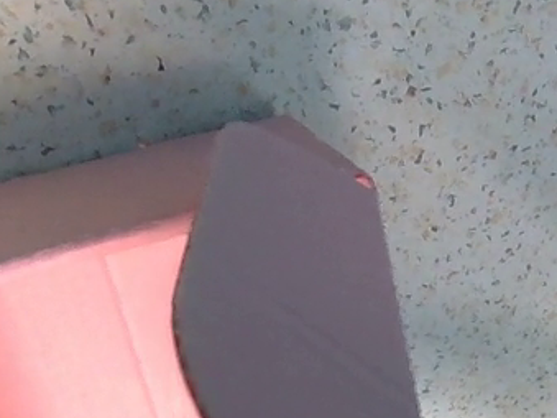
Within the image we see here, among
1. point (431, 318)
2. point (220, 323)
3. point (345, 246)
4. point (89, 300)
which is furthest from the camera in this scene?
point (431, 318)

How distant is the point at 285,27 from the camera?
0.160 metres

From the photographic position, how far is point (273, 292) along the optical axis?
7.8cm

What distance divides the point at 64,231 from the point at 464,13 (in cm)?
12.1

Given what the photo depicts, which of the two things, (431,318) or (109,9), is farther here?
(431,318)

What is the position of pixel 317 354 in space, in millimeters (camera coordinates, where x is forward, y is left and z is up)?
(74, -5, -17)

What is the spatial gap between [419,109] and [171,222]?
95mm

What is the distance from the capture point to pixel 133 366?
0.582 feet

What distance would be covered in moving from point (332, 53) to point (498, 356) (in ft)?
0.488

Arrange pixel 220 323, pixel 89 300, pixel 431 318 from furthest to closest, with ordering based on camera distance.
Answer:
pixel 431 318
pixel 89 300
pixel 220 323

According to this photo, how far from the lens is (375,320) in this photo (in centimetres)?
8.4

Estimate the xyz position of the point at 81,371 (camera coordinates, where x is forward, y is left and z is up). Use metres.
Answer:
(0.172, 0.053, -0.044)

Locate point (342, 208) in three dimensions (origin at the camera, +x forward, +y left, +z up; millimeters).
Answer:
(101, -10, 0)

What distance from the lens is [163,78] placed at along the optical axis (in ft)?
0.505

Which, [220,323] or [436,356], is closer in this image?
[220,323]

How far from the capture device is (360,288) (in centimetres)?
8.7

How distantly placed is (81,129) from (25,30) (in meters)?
0.023

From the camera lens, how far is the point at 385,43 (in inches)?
6.78

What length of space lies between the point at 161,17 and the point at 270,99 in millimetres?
33

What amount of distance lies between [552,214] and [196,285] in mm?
188

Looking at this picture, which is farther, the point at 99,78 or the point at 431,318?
the point at 431,318

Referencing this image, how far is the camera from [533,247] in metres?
0.229

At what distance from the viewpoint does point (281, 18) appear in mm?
159
